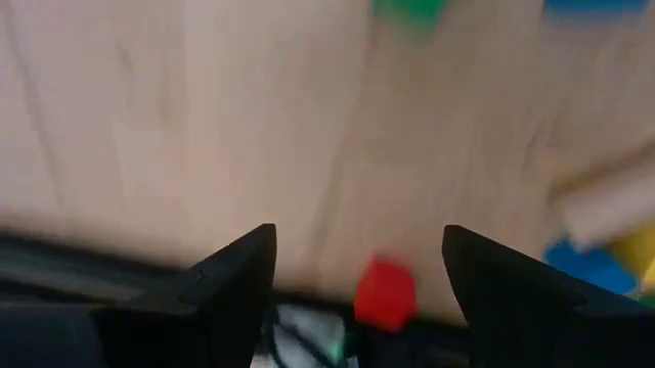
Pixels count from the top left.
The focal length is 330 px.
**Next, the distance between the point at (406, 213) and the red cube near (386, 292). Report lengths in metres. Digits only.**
0.052

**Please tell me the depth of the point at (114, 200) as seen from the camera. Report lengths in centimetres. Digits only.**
22.2

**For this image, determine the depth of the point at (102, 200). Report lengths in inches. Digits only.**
8.8

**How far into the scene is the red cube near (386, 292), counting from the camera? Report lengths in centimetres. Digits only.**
20.9

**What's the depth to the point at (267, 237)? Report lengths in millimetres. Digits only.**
95

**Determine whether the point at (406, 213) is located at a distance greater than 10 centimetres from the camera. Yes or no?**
yes

